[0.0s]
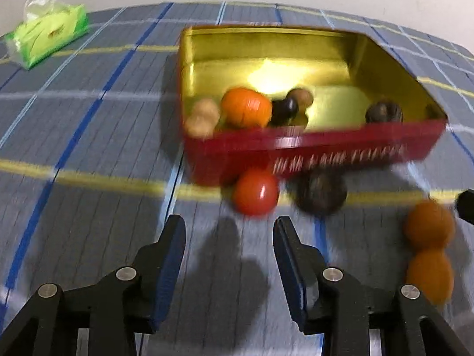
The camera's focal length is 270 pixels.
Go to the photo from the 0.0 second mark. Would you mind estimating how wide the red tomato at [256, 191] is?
approx. 30 millimetres
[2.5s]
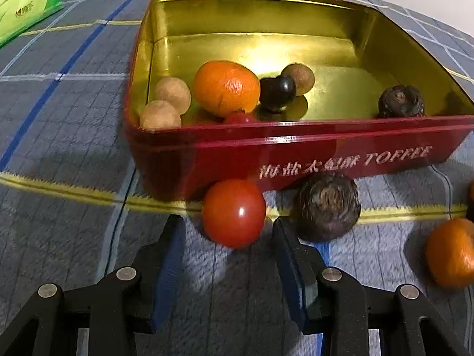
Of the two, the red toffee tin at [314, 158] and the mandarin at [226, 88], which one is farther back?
the mandarin
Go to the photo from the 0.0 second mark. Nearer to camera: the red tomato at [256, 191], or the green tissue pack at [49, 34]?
the red tomato
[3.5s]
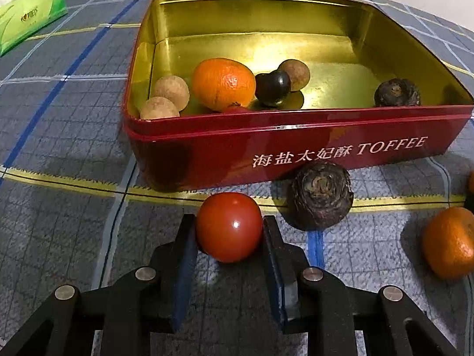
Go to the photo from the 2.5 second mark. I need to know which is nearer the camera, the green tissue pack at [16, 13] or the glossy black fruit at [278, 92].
the glossy black fruit
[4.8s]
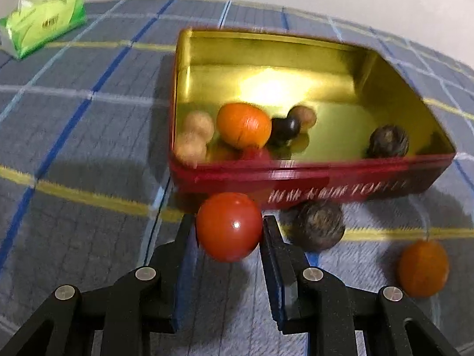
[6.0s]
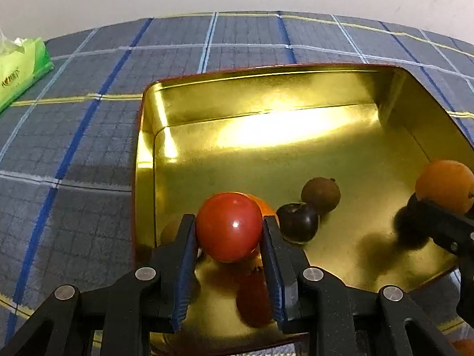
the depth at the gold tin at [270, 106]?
approx. 230 millimetres
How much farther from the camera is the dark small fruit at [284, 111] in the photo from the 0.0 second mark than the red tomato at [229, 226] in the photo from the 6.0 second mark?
124 millimetres
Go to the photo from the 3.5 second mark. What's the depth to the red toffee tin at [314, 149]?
approx. 133 millimetres
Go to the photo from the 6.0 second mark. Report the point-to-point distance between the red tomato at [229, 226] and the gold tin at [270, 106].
approx. 149 millimetres
